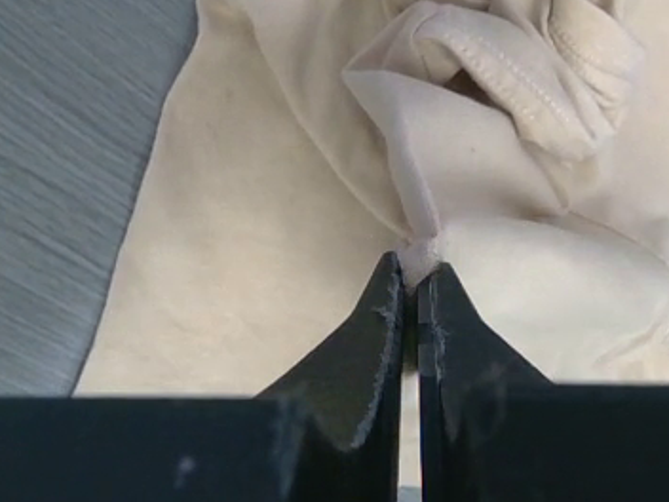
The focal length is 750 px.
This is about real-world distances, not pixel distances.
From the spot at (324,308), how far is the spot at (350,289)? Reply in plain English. I get 0.013 m.
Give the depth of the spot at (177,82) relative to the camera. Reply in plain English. 0.262 m, roughly.
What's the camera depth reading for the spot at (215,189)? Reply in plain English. The camera is 0.273 m from the spot at (215,189).
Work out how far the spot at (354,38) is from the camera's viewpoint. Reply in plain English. Estimated at 0.268 m.
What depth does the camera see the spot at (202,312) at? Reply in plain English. I'd say 0.285 m.
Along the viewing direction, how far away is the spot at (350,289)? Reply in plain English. 0.297 m, roughly.
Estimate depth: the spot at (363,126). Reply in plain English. The spot at (363,126) sits about 0.273 m away.
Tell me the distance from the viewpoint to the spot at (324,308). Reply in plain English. Its depth is about 0.297 m.
